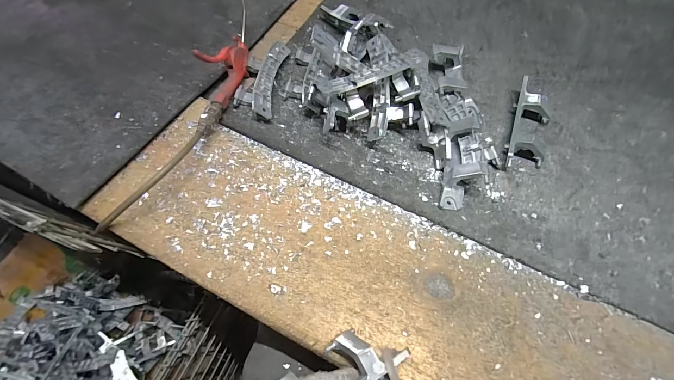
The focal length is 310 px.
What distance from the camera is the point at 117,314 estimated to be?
857mm

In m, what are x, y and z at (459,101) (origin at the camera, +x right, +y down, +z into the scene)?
(0.180, -0.130, 0.457)

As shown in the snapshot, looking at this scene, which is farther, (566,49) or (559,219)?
(566,49)

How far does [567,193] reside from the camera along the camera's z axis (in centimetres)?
42.7

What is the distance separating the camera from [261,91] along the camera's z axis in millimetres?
463

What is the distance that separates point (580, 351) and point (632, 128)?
0.356 metres

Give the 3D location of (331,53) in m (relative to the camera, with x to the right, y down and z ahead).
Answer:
(-0.007, -0.182, 0.414)

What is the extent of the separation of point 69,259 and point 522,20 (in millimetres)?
1355

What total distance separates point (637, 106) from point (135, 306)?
1.196 meters

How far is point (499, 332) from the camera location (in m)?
0.340

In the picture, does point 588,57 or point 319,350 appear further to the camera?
point 588,57

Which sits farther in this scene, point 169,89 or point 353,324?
point 169,89

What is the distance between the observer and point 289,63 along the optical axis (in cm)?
53.2

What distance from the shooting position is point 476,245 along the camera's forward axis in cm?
38.2

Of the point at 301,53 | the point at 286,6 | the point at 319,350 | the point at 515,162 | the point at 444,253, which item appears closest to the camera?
the point at 319,350

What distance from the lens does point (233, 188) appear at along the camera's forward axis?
41.9cm

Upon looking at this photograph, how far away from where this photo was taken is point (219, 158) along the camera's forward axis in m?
0.442

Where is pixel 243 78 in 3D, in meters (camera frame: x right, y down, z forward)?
(-0.155, -0.186, 0.515)

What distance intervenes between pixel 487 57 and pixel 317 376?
551 millimetres

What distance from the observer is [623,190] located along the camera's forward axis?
0.426 metres

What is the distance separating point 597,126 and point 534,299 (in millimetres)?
305

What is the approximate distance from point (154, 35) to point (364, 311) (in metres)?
0.582

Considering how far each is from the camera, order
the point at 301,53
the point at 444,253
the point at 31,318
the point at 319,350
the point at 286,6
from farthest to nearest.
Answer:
1. the point at 31,318
2. the point at 286,6
3. the point at 301,53
4. the point at 444,253
5. the point at 319,350
